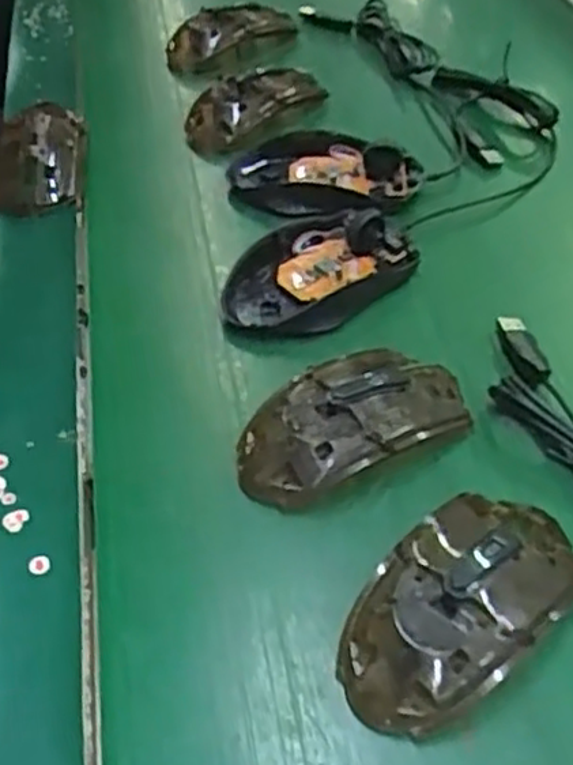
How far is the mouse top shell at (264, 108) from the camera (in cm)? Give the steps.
Endpoints: (186, 142), (315, 77)
True size ≈ 9.6 cm
Size in pixels = √((315 - 186)² + (142 - 77)²) = 144 px
Focal length ≈ 880 px
Distance from the camera = focal length × true size / size in pixels = 880 × 9.6 / 144 = 58.7 cm
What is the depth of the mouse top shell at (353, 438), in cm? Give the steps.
Endpoints: (237, 482), (453, 374)
True size ≈ 10.6 cm
Size in pixels = √((453 - 237)² + (482 - 374)²) = 241 px
Distance from the camera = focal length × true size / size in pixels = 880 × 10.6 / 241 = 38.7 cm
